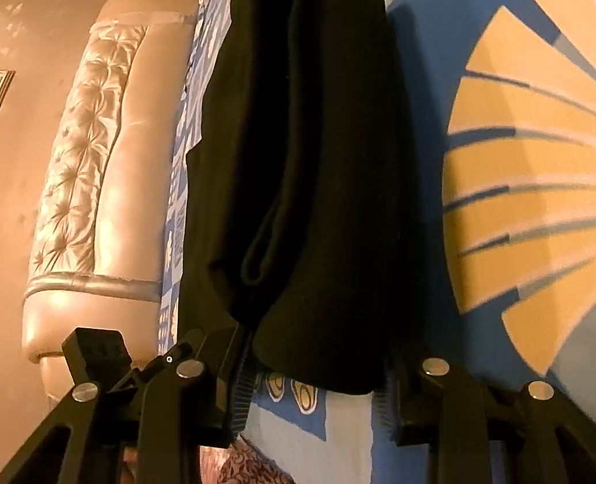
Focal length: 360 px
<question>how far away is the spot at (156, 90) from the camera in this shot
Tell me briefly.</question>
<answer>About 119.7 cm from the camera.</answer>
<question>Guess how far the spot at (154, 291) is from the lens. Tell me briefly.</question>
<answer>The camera is 101.4 cm from the spot at (154, 291).</answer>
<question>Which is nearer in depth, the spot at (442, 57) or the spot at (576, 291)? Tell me briefly.</question>
<answer>I'd say the spot at (576, 291).</answer>
<question>How much distance separates the camera from the spot at (162, 82)? Tell me briefly.</question>
<answer>I'd say 121.0 cm.</answer>
<question>Is the spot at (539, 102) more distant from the camera than 4.1 cm? Write 1 for yes and 0 for no.</question>
<answer>1</answer>
